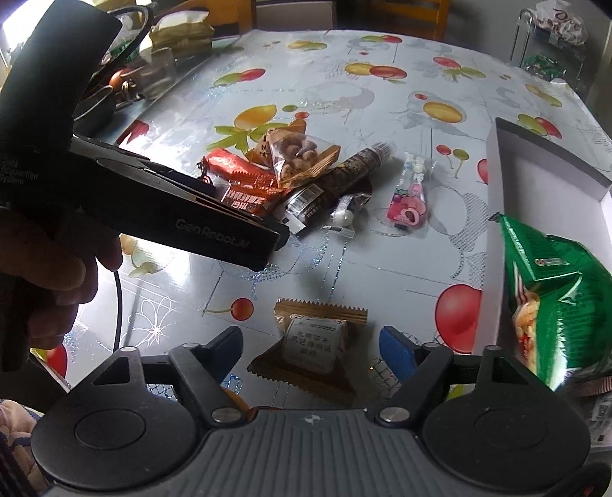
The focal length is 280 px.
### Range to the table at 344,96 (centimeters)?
Maybe 34.0 cm.

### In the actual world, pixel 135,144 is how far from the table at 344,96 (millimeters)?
About 310 mm, straight-line.

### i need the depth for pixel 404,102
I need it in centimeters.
Estimated at 32.5 cm.

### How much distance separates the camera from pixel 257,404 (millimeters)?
Depth: 166 mm.

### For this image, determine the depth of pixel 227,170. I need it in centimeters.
26.4 cm.

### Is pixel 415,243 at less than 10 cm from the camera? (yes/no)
No

